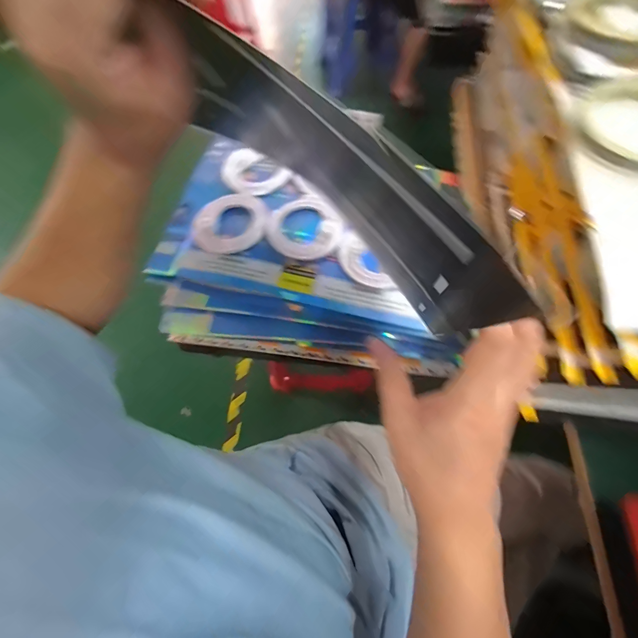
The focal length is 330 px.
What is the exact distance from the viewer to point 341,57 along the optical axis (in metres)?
1.897

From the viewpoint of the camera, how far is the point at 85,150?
9.09 inches

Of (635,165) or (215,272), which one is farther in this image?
(215,272)

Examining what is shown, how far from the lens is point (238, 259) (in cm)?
58.9

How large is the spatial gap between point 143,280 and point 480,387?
596mm

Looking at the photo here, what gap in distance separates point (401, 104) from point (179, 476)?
1896 millimetres

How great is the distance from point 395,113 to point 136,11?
1.836 metres

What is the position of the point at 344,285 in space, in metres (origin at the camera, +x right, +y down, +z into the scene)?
(0.044, -0.057, 0.571)

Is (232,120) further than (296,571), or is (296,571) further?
(232,120)

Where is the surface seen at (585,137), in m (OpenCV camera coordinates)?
(0.263, -0.179, 0.330)

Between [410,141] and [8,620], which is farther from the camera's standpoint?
[410,141]

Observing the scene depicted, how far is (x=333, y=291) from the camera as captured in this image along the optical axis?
1.868ft

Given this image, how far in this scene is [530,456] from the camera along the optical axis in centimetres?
59.2

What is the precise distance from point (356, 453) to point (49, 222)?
478 mm

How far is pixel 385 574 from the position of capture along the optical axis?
415 mm

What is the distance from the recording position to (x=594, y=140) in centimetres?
32.5

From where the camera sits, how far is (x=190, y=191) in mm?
702

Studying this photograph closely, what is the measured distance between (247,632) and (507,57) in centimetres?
74.6

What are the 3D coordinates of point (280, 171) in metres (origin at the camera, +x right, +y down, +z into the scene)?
(-0.077, -0.293, 0.664)

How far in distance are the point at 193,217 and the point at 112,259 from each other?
14.65 inches

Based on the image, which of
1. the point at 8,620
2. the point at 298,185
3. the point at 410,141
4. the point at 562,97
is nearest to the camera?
the point at 8,620

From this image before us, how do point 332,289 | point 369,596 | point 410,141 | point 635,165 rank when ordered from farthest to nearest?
point 410,141
point 332,289
point 369,596
point 635,165

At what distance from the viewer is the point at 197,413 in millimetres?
999
